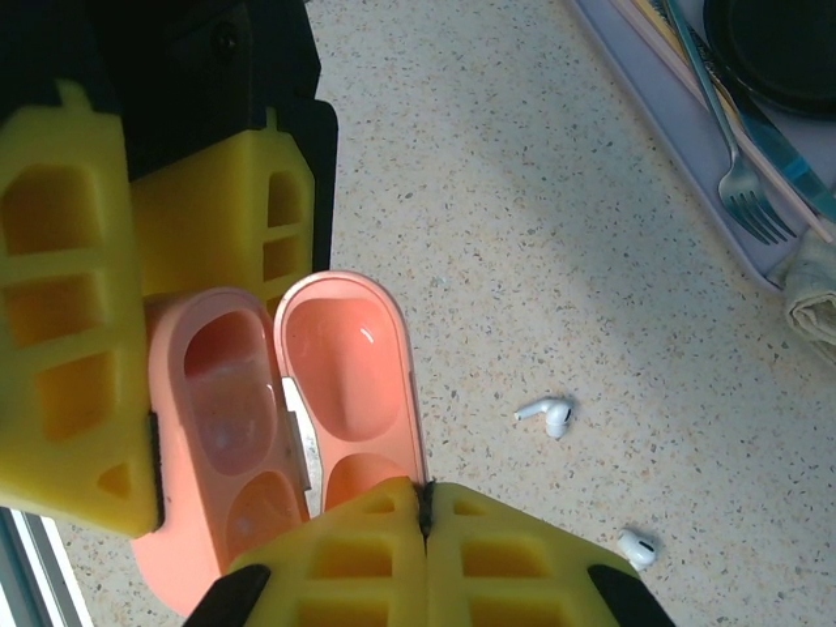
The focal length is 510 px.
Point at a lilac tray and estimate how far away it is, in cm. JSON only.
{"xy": [683, 124], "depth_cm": 34.3}
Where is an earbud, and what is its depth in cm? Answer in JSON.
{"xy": [555, 408], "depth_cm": 30.0}
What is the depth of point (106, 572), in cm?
30.5
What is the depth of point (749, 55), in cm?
34.1
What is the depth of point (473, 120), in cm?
35.7
